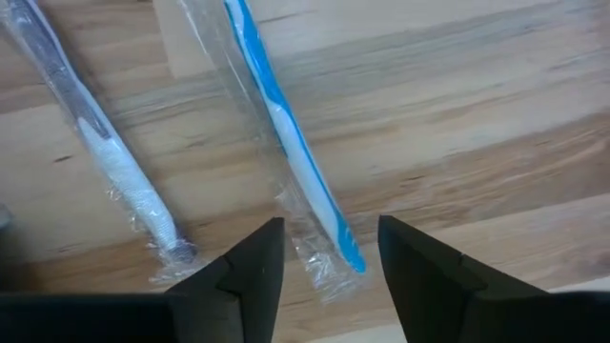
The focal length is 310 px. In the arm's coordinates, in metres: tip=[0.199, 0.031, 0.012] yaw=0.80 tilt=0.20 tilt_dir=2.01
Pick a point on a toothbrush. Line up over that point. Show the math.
Toothbrush: pixel (306, 171)
Spot straight below the gripper: (327, 211)
Gap right in the picture ≈ -0.009 m
Gap up in the picture ≈ 0.018 m
Picture right, in the arm's axes = (cos(yaw), sin(yaw)) = (cos(0.80), sin(0.80)) = (0.697, 0.717)
Picture up, in the arm's axes = (-sin(yaw), cos(yaw)) = (-0.717, 0.697)
Move = gap right × picture right + gap up × picture up = -0.009 × (0.697, 0.717) + 0.018 × (-0.717, 0.697) = (-0.019, 0.006) m
Target = tip + move = (0.199, 0.031) + (-0.019, 0.006) = (0.180, 0.037) m
Length of the move = √((-0.019)² + 0.006²) = 0.01992 m
Already lined up (within 0.02 m)? 0.01992 < 0.02, so yes
